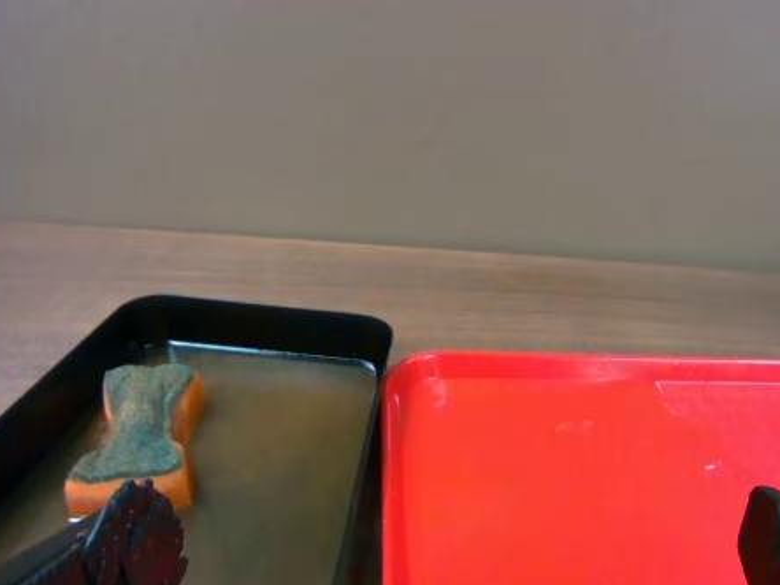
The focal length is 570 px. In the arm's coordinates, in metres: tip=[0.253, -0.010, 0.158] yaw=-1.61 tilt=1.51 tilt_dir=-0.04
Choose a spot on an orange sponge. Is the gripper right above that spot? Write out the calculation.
Orange sponge: pixel (143, 431)
Where the gripper would land: below the image
Error right in the image ~ -0.149 m
Error up in the image ~ 0.160 m
Image right, in the arm's axes = (cos(yaw), sin(yaw)) = (cos(-1.61), sin(-1.61)) = (-0.039, -0.999)
Image up, in the arm's axes = (-sin(yaw), cos(yaw)) = (0.999, -0.039)
Move = error right * image right + error up * image up = -0.149 * (-0.039, -0.999) + 0.160 * (0.999, -0.039) = (0.166, 0.143) m
Goal = tip + move = (0.253, -0.010) + (0.166, 0.143) = (0.419, 0.133) m
Distance to move = sqrt(0.166**2 + 0.143**2) = 0.219 m
Lined up (within 0.02 m)? 0.219 >= 0.02, so no
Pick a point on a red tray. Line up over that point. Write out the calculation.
Red tray: pixel (598, 459)
Where the gripper would land: below the image
Error right in the image ~ 0.108 m
Error up in the image ~ 0.200 m
Image right, in the arm's axes = (cos(yaw), sin(yaw)) = (cos(-1.61), sin(-1.61)) = (-0.039, -0.999)
Image up, in the arm's axes = (-sin(yaw), cos(yaw)) = (0.999, -0.039)
Move = error right * image right + error up * image up = 0.108 * (-0.039, -0.999) + 0.200 * (0.999, -0.039) = (0.196, -0.116) m
Goal = tip + move = (0.253, -0.010) + (0.196, -0.116) = (0.449, -0.126) m
Distance to move = sqrt(0.196**2 + (-0.116)**2) = 0.228 m
Already lined up (within 0.02 m)? 0.228 >= 0.02, so no
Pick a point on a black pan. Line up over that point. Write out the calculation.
Black pan: pixel (336, 343)
Where the gripper would land: below the image
Error right in the image ~ -0.070 m
Error up in the image ~ 0.279 m
Image right, in the arm's axes = (cos(yaw), sin(yaw)) = (cos(-1.61), sin(-1.61)) = (-0.039, -0.999)
Image up, in the arm's axes = (-sin(yaw), cos(yaw)) = (0.999, -0.039)
Move = error right * image right + error up * image up = -0.070 * (-0.039, -0.999) + 0.279 * (0.999, -0.039) = (0.281, 0.059) m
Goal = tip + move = (0.253, -0.010) + (0.281, 0.059) = (0.534, 0.049) m
Distance to move = sqrt(0.281**2 + 0.059**2) = 0.287 m
Already lined up (within 0.02 m)? 0.287 >= 0.02, so no
